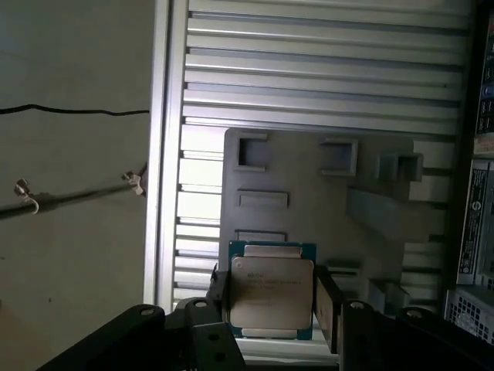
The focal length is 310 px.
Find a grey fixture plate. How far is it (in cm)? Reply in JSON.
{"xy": [309, 194], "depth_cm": 35.4}
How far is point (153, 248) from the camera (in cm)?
36.7
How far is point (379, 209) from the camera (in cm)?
24.6
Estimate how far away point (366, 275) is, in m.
0.362
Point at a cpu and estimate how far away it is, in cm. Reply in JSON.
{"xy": [270, 290], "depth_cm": 15.7}
